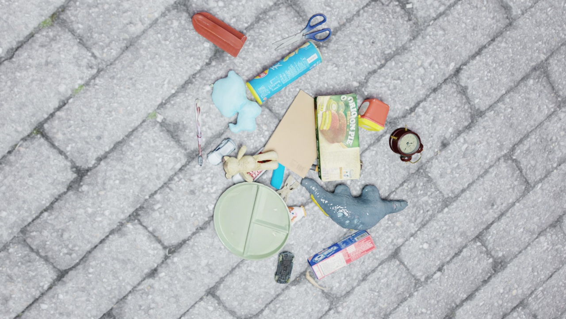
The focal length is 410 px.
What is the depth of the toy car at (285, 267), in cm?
124.1
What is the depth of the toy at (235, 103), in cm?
110.7
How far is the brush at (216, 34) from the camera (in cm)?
105.6
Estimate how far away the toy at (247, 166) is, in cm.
112.7
